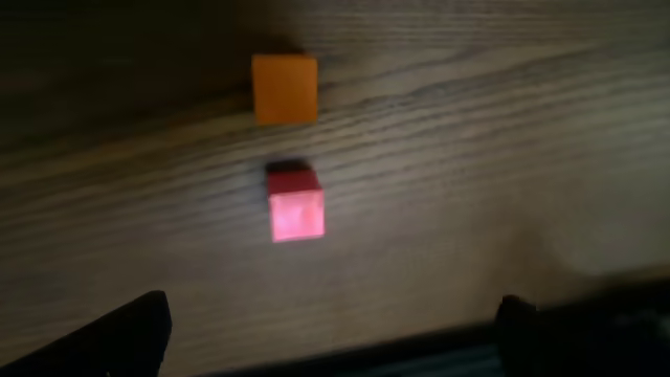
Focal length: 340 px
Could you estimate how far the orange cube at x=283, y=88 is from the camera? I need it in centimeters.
The camera is 13.6 cm from the orange cube at x=283, y=88.
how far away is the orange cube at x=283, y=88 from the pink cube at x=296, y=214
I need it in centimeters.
~5.8 cm
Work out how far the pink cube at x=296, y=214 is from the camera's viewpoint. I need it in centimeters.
Somewhere near 16.1 cm.
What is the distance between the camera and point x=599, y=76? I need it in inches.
Depth: 7.6 in.
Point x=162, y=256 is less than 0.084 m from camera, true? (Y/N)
N
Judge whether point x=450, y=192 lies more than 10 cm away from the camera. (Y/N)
Y
